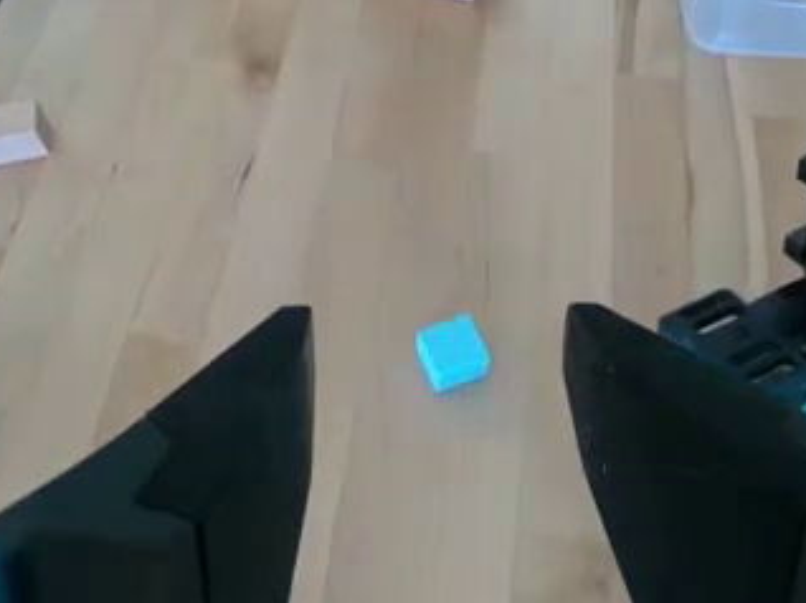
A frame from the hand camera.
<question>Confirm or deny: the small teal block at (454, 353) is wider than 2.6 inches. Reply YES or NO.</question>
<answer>NO</answer>
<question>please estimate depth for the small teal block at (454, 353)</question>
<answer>17.8 inches</answer>
